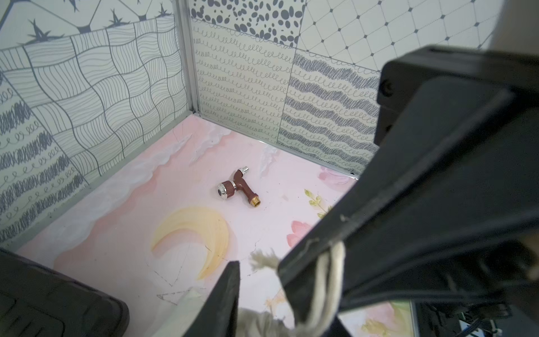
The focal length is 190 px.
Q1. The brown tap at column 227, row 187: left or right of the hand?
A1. left

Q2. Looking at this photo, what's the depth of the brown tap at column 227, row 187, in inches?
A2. 17.6 inches

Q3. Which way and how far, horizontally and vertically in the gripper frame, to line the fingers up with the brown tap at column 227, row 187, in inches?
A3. left by 3.6 inches, down by 6.3 inches

